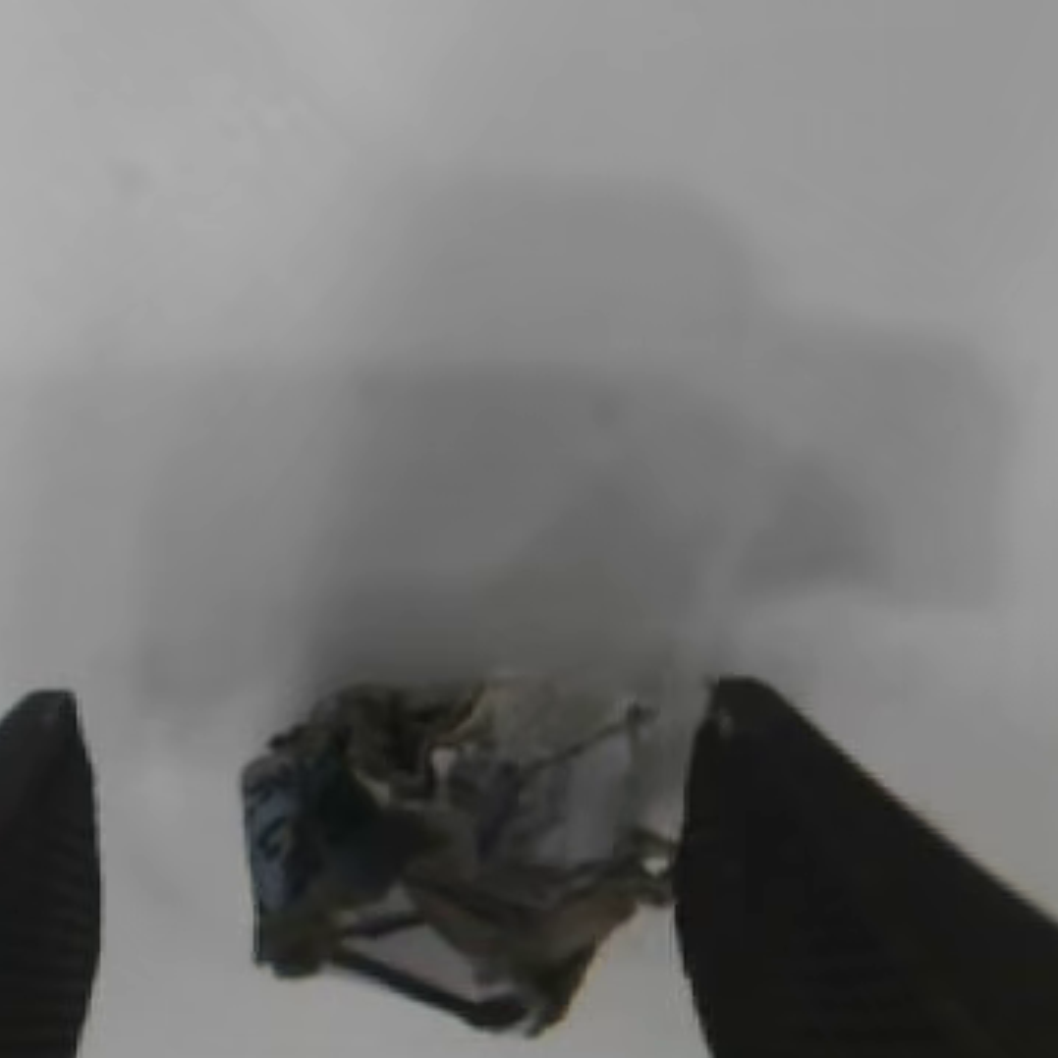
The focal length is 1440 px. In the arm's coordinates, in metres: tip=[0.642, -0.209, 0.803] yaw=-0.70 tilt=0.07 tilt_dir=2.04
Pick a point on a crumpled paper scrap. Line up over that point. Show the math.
Crumpled paper scrap: at (449, 850)
Going straight down, the gripper lands at: (380, 730)
Error right in the picture ≈ 0.007 m
Error up in the picture ≈ -0.005 m
Picture right, in the arm's axes = (cos(yaw), sin(yaw)) = (cos(-0.70), sin(-0.70)) = (0.765, -0.644)
Picture up, in the arm's axes = (-sin(yaw), cos(yaw)) = (0.644, 0.765)
Move = error right × picture right + error up × picture up = 0.007 × (0.765, -0.644) + (-0.005) × (0.644, 0.765) = (0.002, -0.008) m
Target = tip + move = (0.642, -0.209) + (0.002, -0.008) = (0.644, -0.217) m
Distance to move = √(0.002² + (-0.008)²) = 0.008 m
Lined up already (within 0.02 m)? 0.008 < 0.02, so yes
